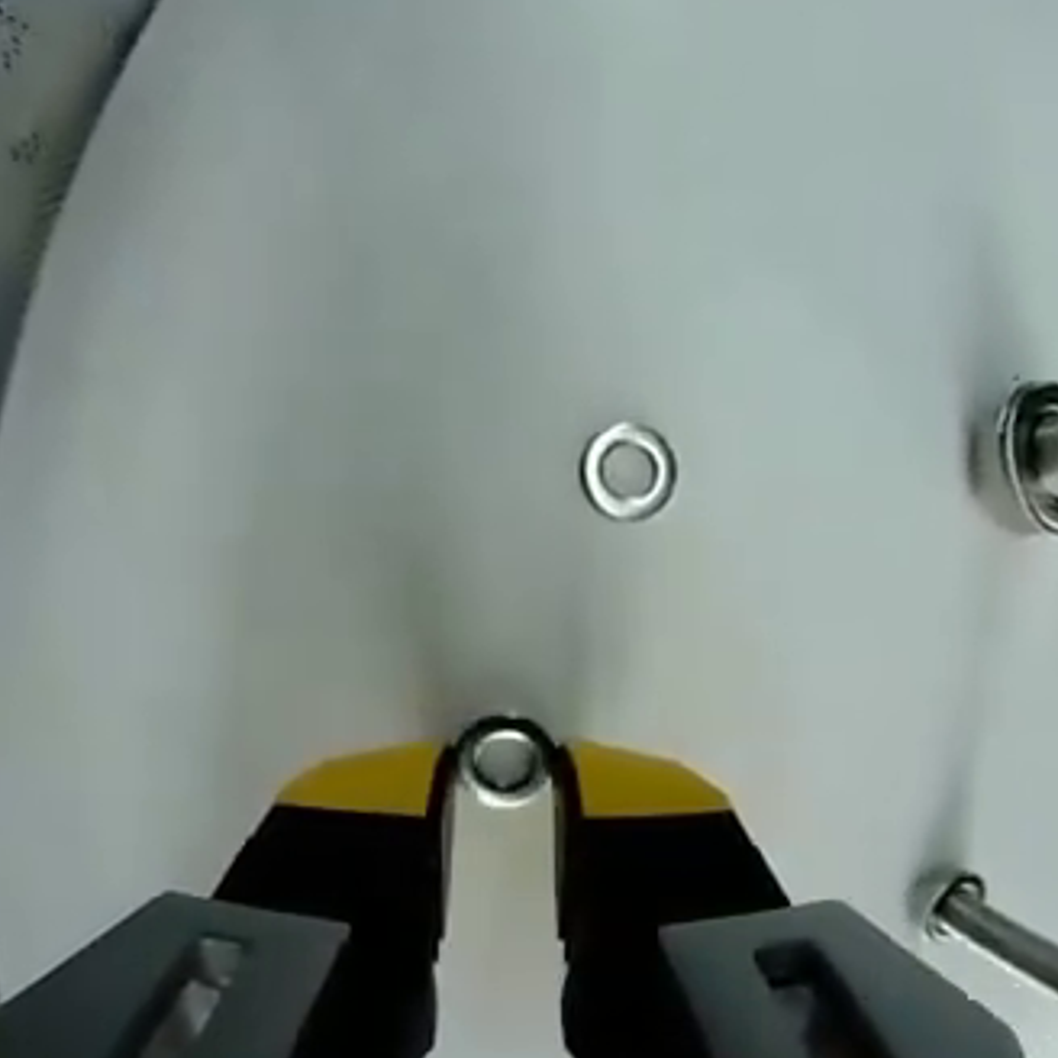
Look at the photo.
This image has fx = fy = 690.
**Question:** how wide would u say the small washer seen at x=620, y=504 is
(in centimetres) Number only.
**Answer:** 1.9

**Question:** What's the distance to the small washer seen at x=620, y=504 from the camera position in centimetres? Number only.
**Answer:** 13.1

